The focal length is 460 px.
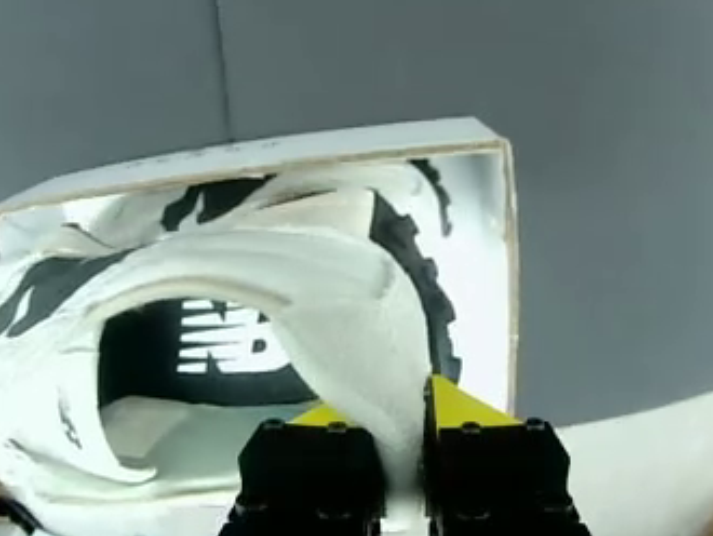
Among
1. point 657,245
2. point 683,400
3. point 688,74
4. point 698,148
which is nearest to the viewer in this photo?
point 688,74

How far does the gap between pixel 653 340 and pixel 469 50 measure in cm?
31.1

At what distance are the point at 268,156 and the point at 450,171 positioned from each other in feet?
0.30

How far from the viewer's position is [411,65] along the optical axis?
28.7 centimetres

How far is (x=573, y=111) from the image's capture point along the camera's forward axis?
28.6 centimetres

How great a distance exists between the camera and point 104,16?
0.29 metres

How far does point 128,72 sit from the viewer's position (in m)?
0.31

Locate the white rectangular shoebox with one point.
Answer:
(366, 137)

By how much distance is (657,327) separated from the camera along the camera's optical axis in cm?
35.4

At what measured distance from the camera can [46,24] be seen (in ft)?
0.96

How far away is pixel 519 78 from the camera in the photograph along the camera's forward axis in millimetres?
282

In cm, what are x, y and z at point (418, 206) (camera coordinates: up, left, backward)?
(3.1, -3.1, -22.9)

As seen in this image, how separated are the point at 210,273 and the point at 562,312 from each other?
1.048 feet

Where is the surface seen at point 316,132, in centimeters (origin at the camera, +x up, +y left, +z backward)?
(9.4, 2.9, -31.0)

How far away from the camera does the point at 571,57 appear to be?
27.0 centimetres

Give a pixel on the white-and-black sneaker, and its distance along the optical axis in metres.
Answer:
(301, 273), 0.115 metres

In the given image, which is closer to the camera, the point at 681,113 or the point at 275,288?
the point at 275,288

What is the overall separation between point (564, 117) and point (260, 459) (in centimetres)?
30.1
